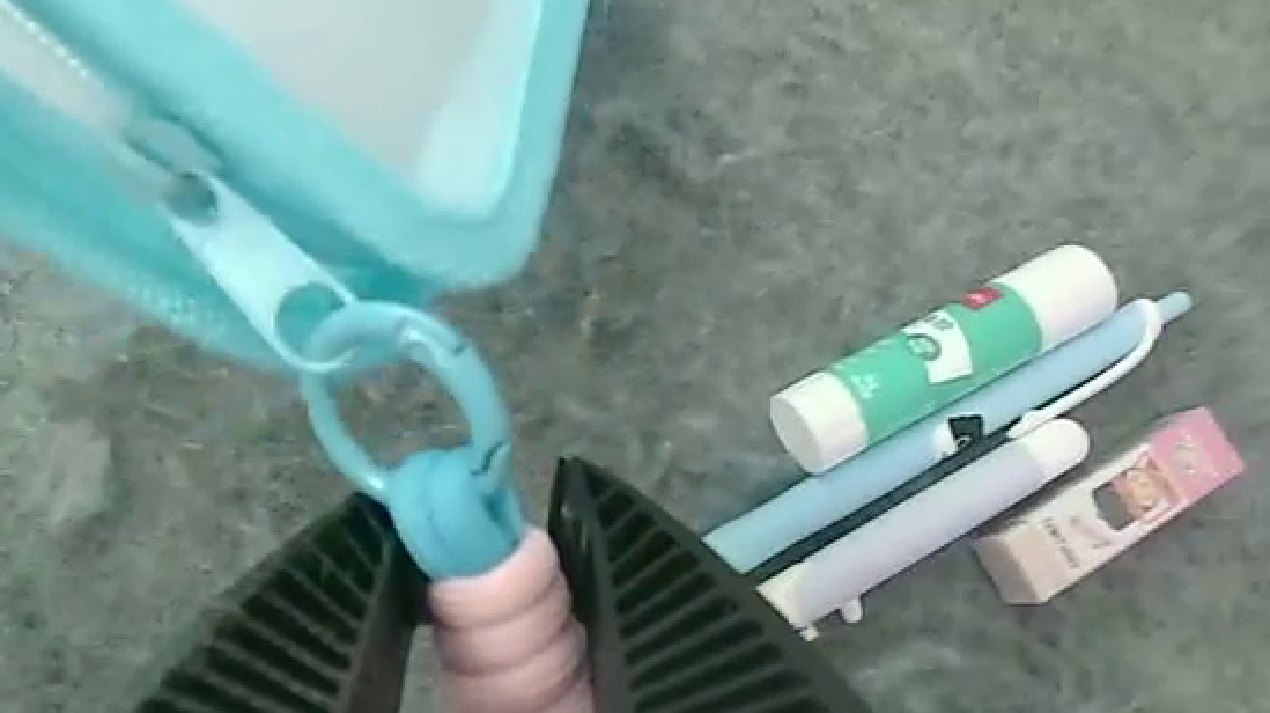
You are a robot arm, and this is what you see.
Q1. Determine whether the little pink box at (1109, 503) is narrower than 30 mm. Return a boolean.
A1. True

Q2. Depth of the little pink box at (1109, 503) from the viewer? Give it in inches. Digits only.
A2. 9.0

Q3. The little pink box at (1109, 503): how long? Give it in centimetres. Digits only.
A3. 6.5

